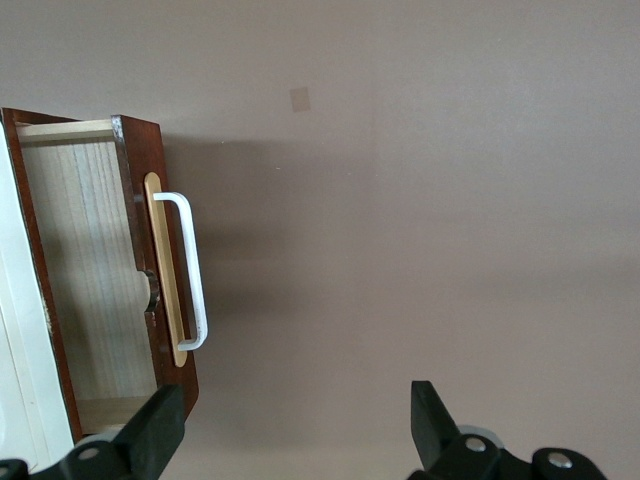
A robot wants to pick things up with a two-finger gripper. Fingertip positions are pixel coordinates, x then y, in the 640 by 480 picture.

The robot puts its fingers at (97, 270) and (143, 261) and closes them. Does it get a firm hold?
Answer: No

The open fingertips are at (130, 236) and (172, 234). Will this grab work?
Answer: Yes

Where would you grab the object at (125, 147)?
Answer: [[126, 248], [180, 246]]

